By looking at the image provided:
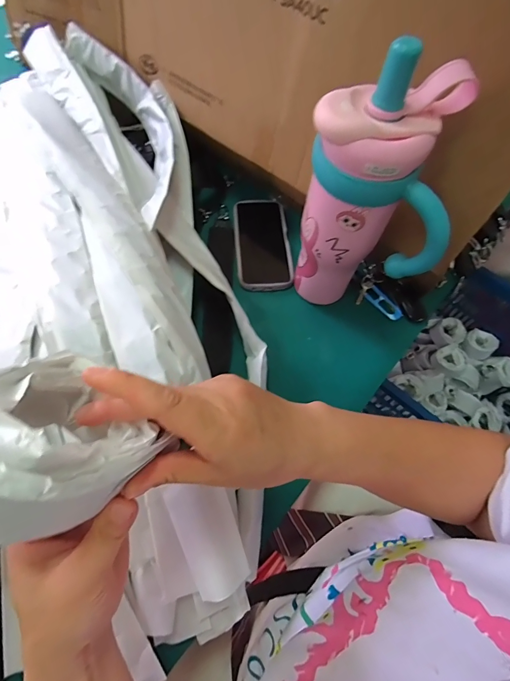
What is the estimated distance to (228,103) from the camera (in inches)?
18.90

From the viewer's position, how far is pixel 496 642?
171mm

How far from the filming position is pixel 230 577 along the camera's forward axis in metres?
0.310

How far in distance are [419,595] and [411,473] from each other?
74mm

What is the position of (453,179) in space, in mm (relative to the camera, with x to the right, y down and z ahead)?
(201, -162, 359)

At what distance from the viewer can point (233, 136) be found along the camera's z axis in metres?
0.501

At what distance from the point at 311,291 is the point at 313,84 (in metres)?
0.242

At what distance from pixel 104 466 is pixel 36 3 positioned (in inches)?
28.28

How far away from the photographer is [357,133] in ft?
0.963

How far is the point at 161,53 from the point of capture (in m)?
0.506

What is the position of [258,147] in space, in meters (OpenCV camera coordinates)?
(0.005, -0.266, 0.488)

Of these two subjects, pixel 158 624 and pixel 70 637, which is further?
pixel 158 624

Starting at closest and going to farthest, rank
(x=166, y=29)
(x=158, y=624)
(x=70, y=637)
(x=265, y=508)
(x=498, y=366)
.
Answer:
1. (x=70, y=637)
2. (x=158, y=624)
3. (x=265, y=508)
4. (x=166, y=29)
5. (x=498, y=366)

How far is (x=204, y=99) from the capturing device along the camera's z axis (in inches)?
19.69

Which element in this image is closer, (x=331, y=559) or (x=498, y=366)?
(x=331, y=559)

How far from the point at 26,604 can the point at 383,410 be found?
85.2 centimetres

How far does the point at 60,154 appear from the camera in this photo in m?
0.434

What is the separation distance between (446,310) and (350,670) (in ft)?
3.585

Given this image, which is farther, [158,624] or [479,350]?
[479,350]

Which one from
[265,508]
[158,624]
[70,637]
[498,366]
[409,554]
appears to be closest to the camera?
[70,637]

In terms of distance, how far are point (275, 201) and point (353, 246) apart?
24.2 cm

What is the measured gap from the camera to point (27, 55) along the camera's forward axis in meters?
0.554

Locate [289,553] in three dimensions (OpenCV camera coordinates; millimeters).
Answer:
(51, 314, 523)
